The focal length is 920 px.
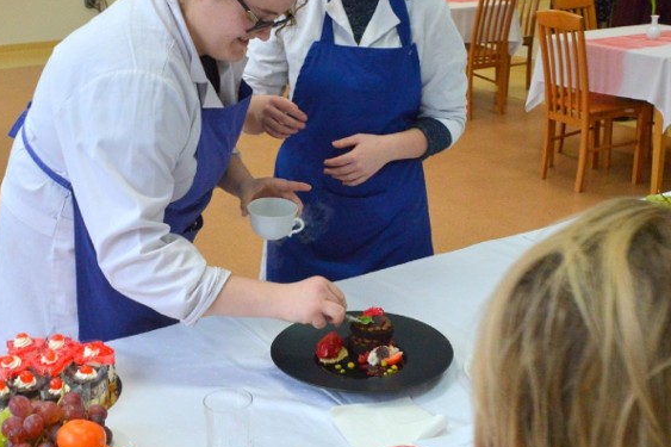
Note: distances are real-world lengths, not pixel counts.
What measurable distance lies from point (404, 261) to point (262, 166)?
10.8 ft

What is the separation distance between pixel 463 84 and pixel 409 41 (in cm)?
17

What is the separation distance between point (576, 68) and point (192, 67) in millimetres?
3787

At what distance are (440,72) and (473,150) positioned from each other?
145 inches

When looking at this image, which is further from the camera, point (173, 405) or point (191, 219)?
point (191, 219)

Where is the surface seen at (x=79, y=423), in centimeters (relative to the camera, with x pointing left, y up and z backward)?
(33, -26, -121)

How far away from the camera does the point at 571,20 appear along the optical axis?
15.8 feet

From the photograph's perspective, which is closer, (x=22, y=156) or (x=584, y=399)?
(x=584, y=399)

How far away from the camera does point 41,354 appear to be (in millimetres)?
1388

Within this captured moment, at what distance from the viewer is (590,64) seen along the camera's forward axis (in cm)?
516

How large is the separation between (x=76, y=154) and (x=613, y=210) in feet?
2.87

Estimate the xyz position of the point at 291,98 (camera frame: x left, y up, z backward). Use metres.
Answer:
(0.11, 0.31, -2.24)

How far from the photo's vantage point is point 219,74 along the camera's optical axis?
1.75 meters

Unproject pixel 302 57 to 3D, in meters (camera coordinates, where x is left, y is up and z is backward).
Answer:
(0.08, 0.40, -2.21)

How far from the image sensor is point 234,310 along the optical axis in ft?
4.80

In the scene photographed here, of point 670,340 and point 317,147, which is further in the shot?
point 317,147

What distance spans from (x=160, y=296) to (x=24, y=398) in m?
0.27

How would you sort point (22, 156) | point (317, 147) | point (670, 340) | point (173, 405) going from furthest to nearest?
point (317, 147) → point (22, 156) → point (173, 405) → point (670, 340)

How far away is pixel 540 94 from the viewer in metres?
5.48

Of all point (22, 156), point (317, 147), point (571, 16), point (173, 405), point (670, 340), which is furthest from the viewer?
point (571, 16)

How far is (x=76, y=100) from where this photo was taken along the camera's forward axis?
4.67 ft

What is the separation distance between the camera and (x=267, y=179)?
197 centimetres

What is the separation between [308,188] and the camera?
198cm
